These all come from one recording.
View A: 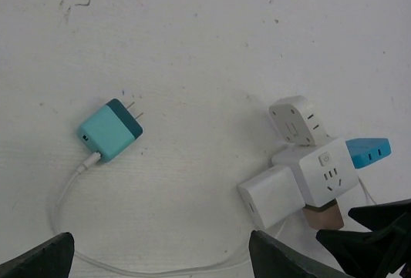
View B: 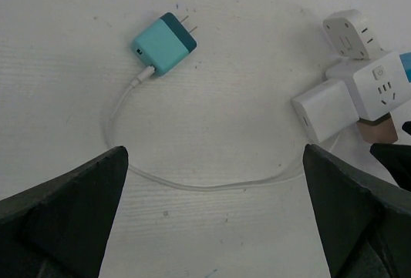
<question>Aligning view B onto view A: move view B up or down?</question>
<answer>Down.</answer>
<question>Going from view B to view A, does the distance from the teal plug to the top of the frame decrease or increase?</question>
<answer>Increase.</answer>
